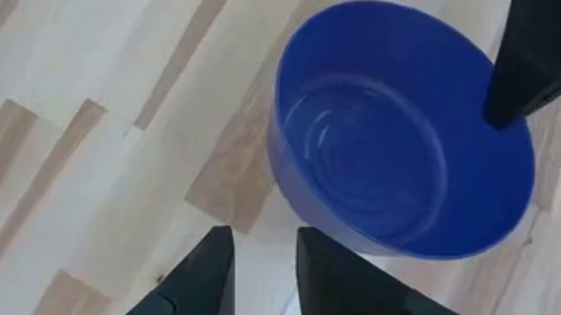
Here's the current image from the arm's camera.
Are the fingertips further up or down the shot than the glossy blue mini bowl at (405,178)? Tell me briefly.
The fingertips are further down in the shot.
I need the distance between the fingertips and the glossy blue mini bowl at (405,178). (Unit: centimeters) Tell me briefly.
roughly 14.7 centimetres
